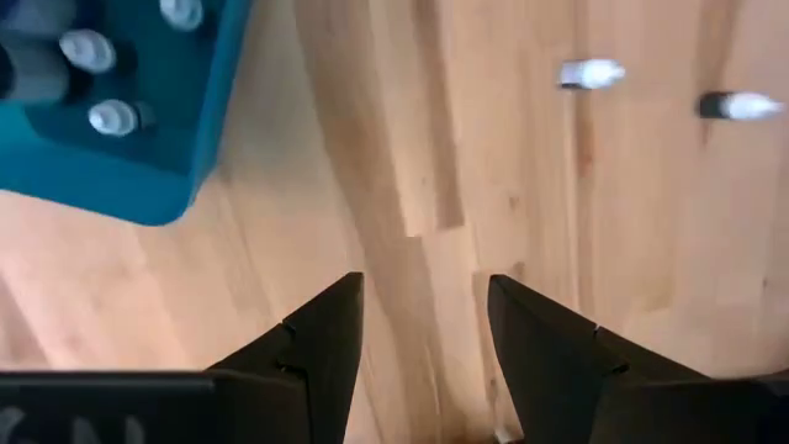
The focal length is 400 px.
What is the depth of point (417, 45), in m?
0.25
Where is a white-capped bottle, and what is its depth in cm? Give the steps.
Location: (118, 117)
Endpoints: (88, 117), (152, 117)
Span in pixels = 152 - 88 = 64 px
True span ~ 3.4 cm
Distance = focal length * true span / span in pixels = 400 * 3.4 / 64 = 21.2 cm
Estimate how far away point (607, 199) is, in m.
0.30
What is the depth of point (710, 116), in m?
0.29
